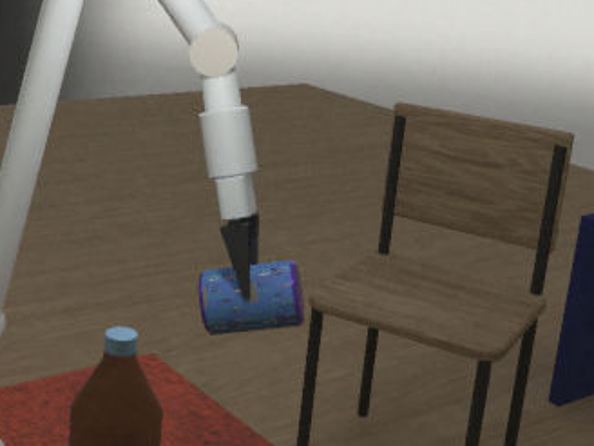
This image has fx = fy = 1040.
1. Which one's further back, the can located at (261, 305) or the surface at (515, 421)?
surface at (515, 421)
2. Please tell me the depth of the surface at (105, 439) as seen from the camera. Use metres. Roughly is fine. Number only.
0.95
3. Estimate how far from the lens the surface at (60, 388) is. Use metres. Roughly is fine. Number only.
1.49
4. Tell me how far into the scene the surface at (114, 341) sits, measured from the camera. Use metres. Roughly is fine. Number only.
0.95
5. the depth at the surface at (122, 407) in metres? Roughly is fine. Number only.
0.95
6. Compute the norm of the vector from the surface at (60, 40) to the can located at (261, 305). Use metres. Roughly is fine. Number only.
0.37
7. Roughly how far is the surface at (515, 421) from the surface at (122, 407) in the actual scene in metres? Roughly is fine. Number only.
1.88
